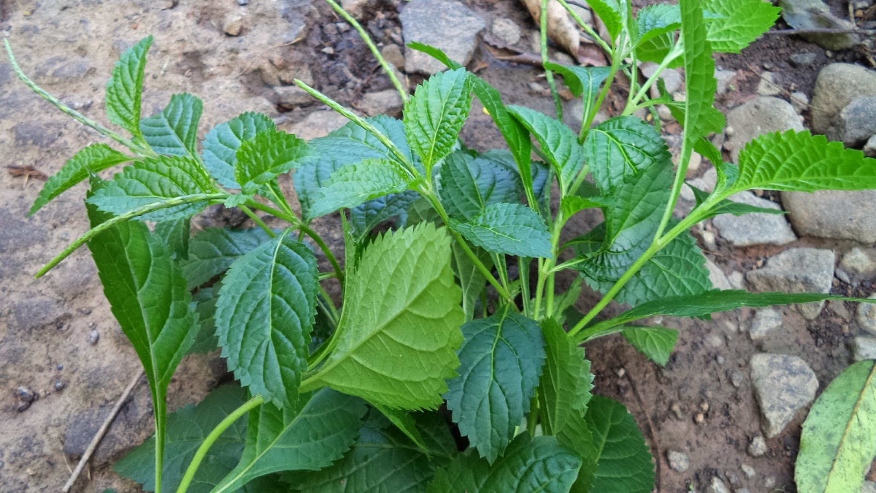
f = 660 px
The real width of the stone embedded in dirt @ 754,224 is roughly 26 mm.
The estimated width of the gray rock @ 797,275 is 35 mm.
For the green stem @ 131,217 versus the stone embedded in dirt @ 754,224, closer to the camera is the green stem.
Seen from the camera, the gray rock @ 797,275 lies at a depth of 335 mm.
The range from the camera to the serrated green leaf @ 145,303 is 226 mm.
